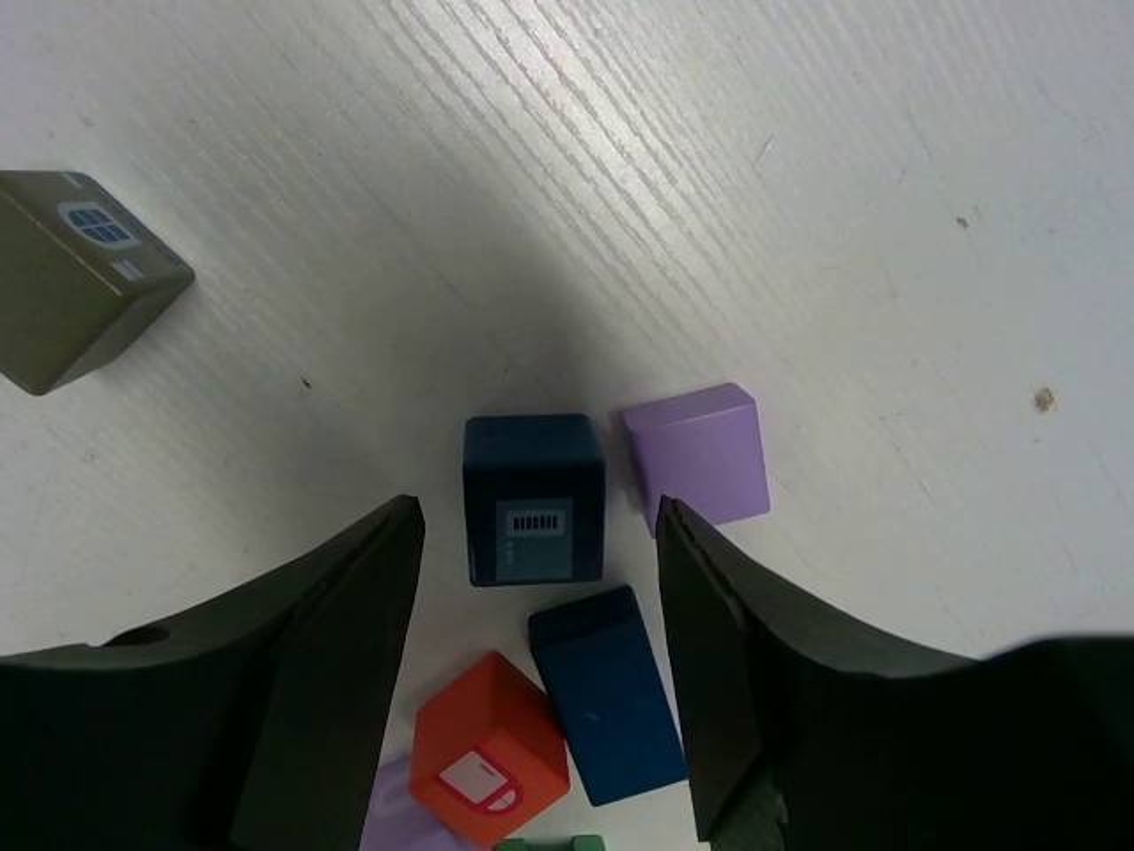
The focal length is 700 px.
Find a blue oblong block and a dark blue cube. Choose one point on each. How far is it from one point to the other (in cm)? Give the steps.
Blue oblong block: pixel (608, 695), depth ≈ 18.2 cm
Dark blue cube: pixel (534, 499), depth ≈ 14.3 cm
Difference across the image ≈ 5.8 cm
Depth difference = 18.2 - 14.3 = 3.9 cm
Straight-line distance = √(difference across the image² + depth difference²) = √(5.8² + 3.9²) = 7.0 cm
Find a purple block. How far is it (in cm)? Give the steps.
Location: (697, 456)
Opposite edges: (635, 475), (763, 444)
Size in the image = √((763 - 635)² + (475 - 444)²) = 132 px
Physical size ≈ 3.1 cm
Distance = focal length · physical size / size in the image = 700 · 3.1 / 132 = 16.4 cm
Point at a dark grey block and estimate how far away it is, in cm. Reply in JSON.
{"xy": [80, 275], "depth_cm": 12.0}
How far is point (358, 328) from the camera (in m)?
0.157
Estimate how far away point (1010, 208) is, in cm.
16.2
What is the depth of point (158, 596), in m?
0.175
